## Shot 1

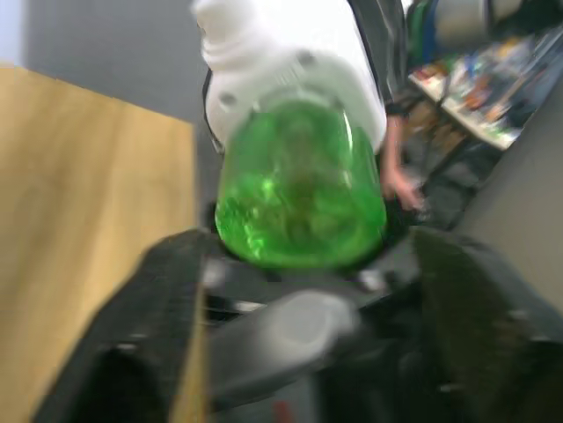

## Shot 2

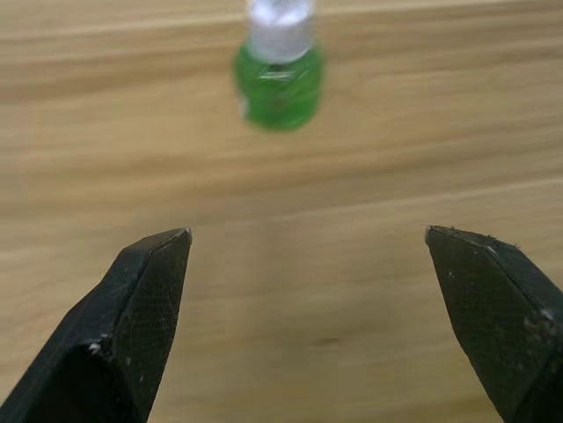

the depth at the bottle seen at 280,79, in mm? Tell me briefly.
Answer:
Around 155 millimeters.
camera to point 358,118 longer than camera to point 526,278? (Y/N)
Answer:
Y
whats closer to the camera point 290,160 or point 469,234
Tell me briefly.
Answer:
Point 469,234 sits closer.
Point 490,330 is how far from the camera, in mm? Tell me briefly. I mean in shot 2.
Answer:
It's about 71 millimeters away.
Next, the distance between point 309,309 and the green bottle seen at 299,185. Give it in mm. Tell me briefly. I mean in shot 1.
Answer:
321 millimeters or so.
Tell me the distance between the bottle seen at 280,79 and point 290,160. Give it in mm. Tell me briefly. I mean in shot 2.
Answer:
Just about 40 millimeters.
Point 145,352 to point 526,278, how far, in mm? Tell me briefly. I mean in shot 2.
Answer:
Roughly 75 millimeters.
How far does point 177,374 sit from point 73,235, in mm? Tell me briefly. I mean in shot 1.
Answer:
They're about 315 millimeters apart.
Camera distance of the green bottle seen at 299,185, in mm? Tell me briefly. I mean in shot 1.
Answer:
About 89 millimeters from the camera.
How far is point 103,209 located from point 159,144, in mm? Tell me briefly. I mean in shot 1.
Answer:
Best guess: 157 millimeters.
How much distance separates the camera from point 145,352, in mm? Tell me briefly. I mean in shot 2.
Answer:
Close to 67 millimeters.
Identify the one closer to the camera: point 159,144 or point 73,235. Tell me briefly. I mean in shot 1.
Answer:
Closer: point 73,235
